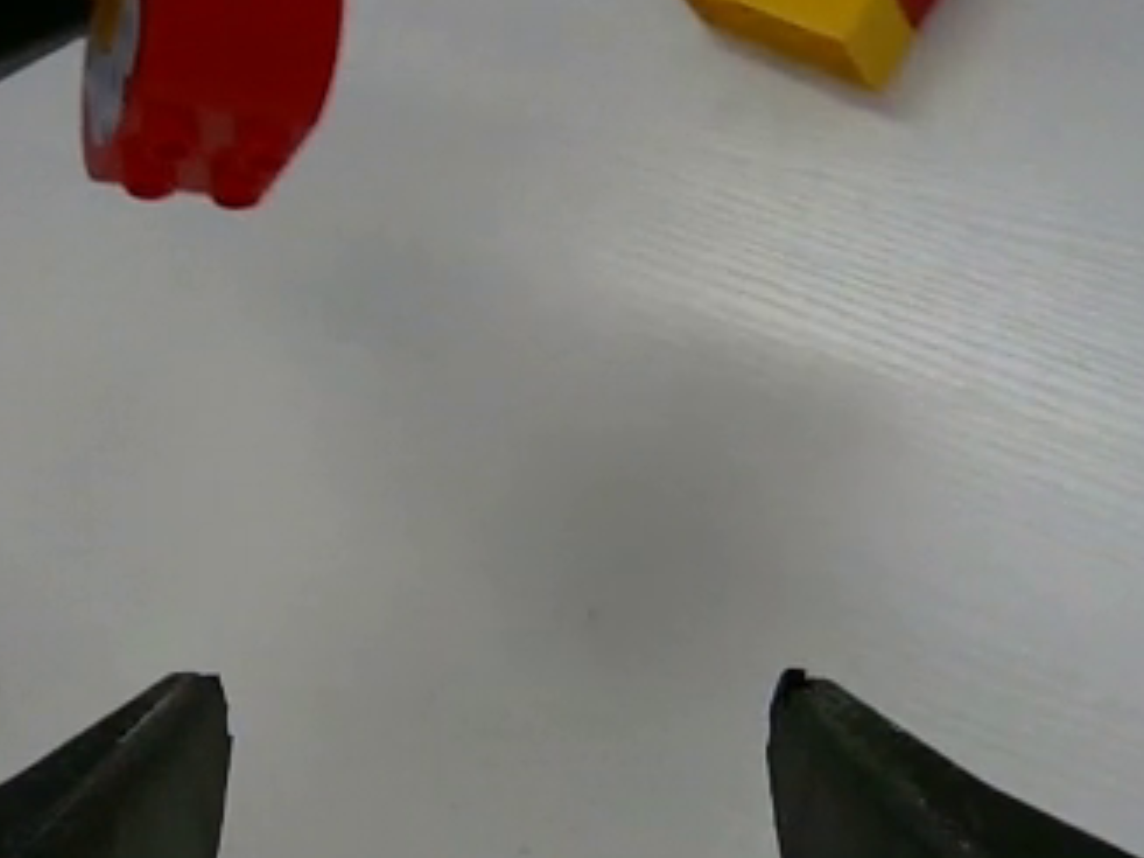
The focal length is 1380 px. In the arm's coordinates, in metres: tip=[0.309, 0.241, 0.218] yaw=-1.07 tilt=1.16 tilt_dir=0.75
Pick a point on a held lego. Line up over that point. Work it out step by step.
Held lego: pixel (211, 36)
Going straight down, the gripper lands at: (949, 788)
Gap right in the image ~ -0.066 m
Gap up in the image ~ 0.115 m
Image right, in the arm's axes = (cos(yaw), sin(yaw)) = (cos(-1.07), sin(-1.07)) = (0.480, -0.877)
Image up, in the arm's axes = (-sin(yaw), cos(yaw)) = (0.877, 0.480)
Move = gap right * image right + gap up * image up = -0.066 * (0.480, -0.877) + 0.115 * (0.877, 0.480) = (0.069, 0.113) m
New position = tip + move = (0.309, 0.241) + (0.069, 0.113) = (0.378, 0.354) m
Distance to move = sqrt(0.069**2 + 0.113**2) = 0.132 m
Lined up before the move (within 0.02 m)? 0.132 >= 0.02, so no
